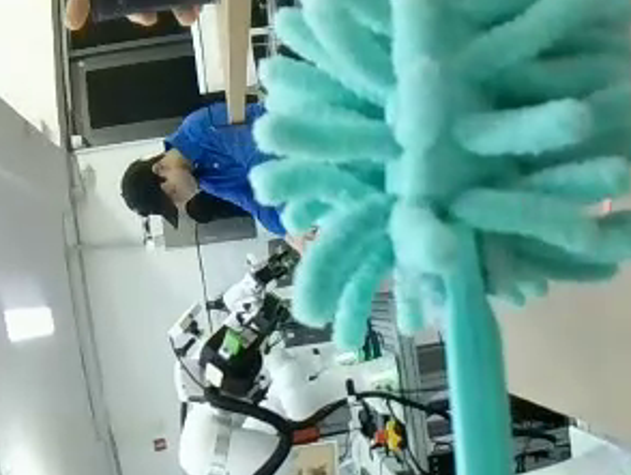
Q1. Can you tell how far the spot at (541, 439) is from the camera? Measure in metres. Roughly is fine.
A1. From the lens, the spot at (541, 439) is about 2.32 metres away.

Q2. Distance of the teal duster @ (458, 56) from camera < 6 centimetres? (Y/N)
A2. N

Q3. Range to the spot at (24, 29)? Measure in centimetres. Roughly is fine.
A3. Looking through the camera, the spot at (24, 29) is about 613 centimetres away.

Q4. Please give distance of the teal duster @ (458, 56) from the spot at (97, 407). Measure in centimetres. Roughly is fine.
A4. The direct distance between the teal duster @ (458, 56) and the spot at (97, 407) works out to 633 centimetres.

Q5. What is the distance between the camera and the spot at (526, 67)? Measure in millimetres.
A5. Seen from the camera, the spot at (526, 67) lies at a depth of 122 millimetres.

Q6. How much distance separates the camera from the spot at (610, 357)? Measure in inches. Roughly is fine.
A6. The spot at (610, 357) appears at a camera distance of 29 inches.

